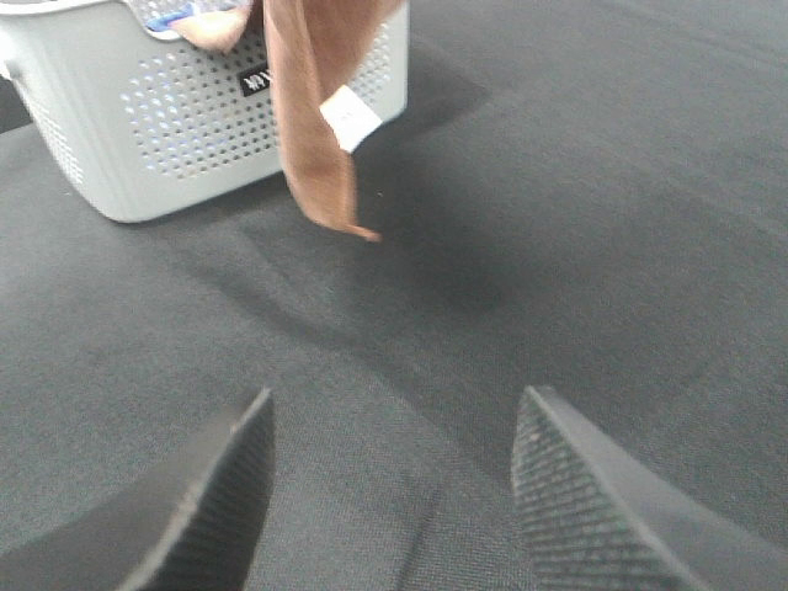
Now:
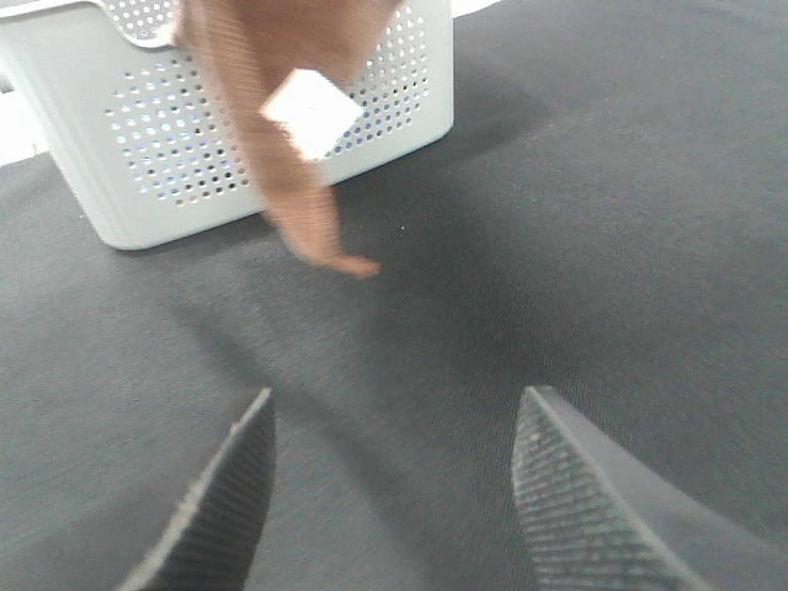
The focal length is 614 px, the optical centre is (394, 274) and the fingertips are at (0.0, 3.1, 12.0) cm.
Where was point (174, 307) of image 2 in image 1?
[190, 269]
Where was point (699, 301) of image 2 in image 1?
[621, 240]
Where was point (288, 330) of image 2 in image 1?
[301, 281]
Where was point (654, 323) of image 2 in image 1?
[590, 257]
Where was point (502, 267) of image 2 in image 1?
[470, 224]
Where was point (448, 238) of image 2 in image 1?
[420, 202]
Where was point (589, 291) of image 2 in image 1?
[538, 237]
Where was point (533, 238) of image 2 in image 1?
[490, 199]
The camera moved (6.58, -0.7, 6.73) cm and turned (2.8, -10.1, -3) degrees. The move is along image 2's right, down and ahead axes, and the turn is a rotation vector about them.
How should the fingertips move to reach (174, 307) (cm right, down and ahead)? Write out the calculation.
In image 1: (190, 269)
Lens distortion: small
Without the rotation = (190, 269) rotated by (-2.8, 10.1, 3) degrees = (304, 291)
Parallax in x = 304 − 174 = 130 px
Pixels from centre = 304 − 394 = -90 px
Depth = (focal length × move right − pixels from centre × move ahead) ÷ parallax = (614 × 6.58 − (-90) × 6.73) ÷ 130 = (4040.12 − (-605.7)) ÷ 130 = 4645.82 ÷ 130 = 35.7 cm
Right of the camera = (x − centre x) × depth ÷ focal length = (174 − 394) × 35.7 ÷ 614 = -12.8 cm
Down from the camera = (y − centre y) × depth ÷ focal length = (307 − 274) × 35.7 ÷ 614 = 1.9 cm
Offset = (right, down, depth) − fingertips = (-12.8, 1.9, 35.7) − (0.0, 3.1, 12.0) = (-12.8, -1.2, 23.7) cm
Between the fingers? no
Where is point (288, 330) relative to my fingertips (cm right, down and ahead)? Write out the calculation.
In image 1: (301, 281)
Lens distortion: small
Without the rotation = (301, 281) rotated by (-2.8, 10.1, 3) degrees = (409, 309)
Parallax in x = 409 − 288 = 121 px
Pixels from centre = 409 − 394 = 15 px
Depth = (focal length × move right − pixels from centre × move ahead) ÷ parallax = (614 × 6.58 − 15 × 6.73) ÷ 121 = (4040.12 − 100.95) ÷ 121 = 3939.17 ÷ 121 = 32.6 cm
Right of the camera = (x − centre x) × depth ÷ focal length = (288 − 394) × 32.6 ÷ 614 = -5.6 cm
Down from the camera = (y − centre y) × depth ÷ focal length = (330 − 274) × 32.6 ÷ 614 = 3.0 cm
Offset = (right, down, depth) − fingertips = (-5.6, 3.0, 32.6) − (0.0, 3.1, 12.0) = (-5.6, -0.1, 20.6) cm
Between the fingers? no
